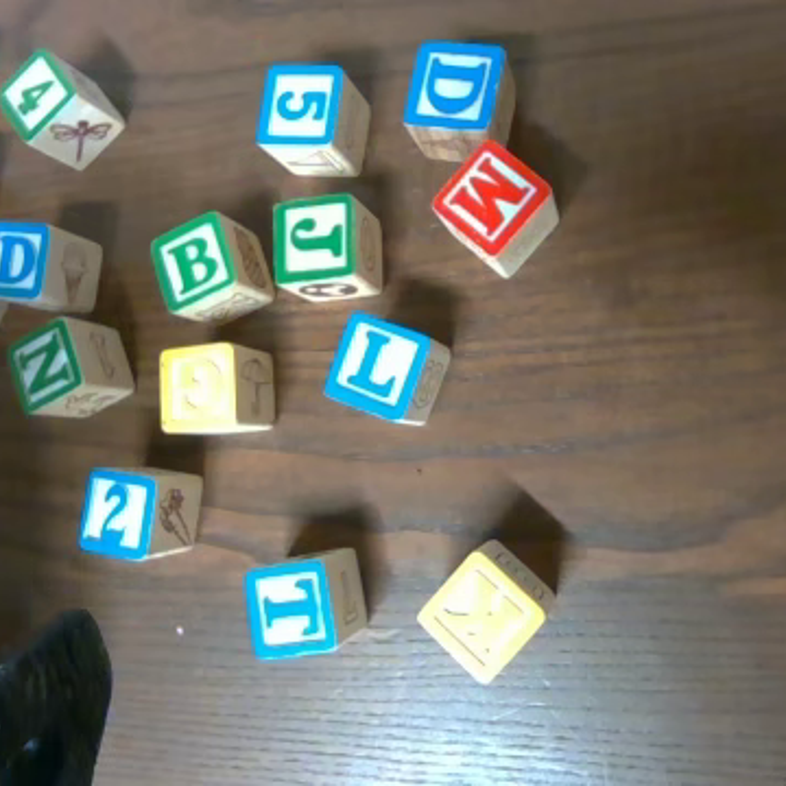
(1) Looking through the camera, which side of the yellow cube seen at x=483, y=614 does the green-lettered cube seen at x=328, y=265 not sit on, left or right? Format: JSON
Solution: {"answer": "right"}
(2) Someone behind the camera is looking at the green-lettered cube seen at x=328, y=265. Which way should they turn their head to see the yellow cube seen at x=483, y=614, right or left? Format: JSON
Solution: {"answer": "right"}
